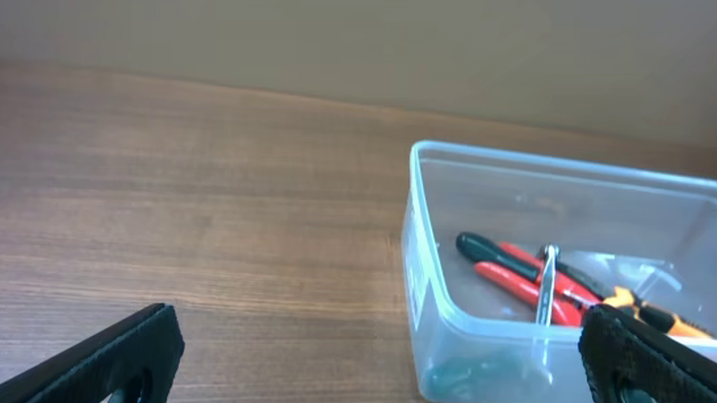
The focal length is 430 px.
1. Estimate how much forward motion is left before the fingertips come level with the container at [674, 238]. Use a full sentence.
The fingertips would come level with the container at [674, 238] after a forward move of 27.9 centimeters.
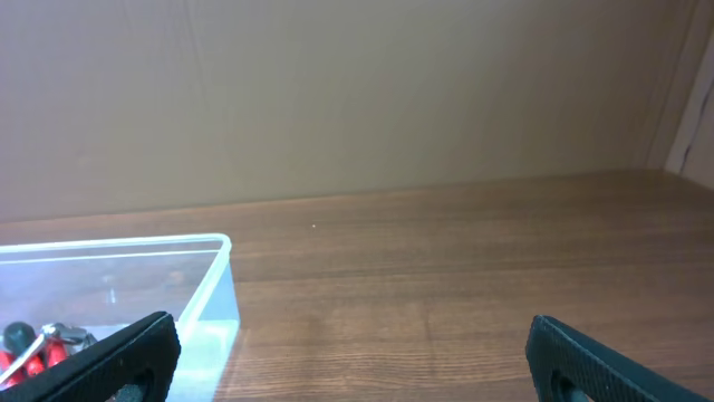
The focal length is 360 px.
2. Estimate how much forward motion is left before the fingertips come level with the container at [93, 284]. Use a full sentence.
The fingertips would come level with the container at [93, 284] after a forward move of 21.6 centimeters.
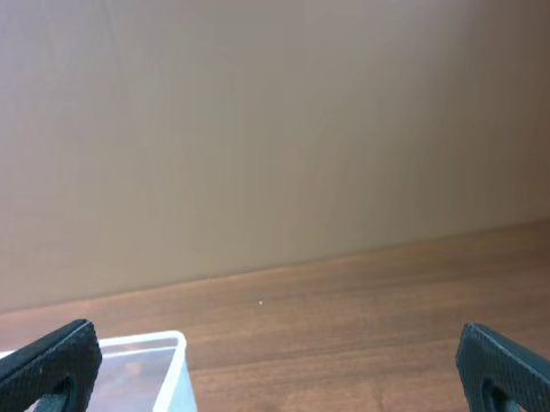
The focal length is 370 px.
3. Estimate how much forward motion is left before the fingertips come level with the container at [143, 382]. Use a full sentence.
The fingertips would come level with the container at [143, 382] after a forward move of 19.4 centimeters.
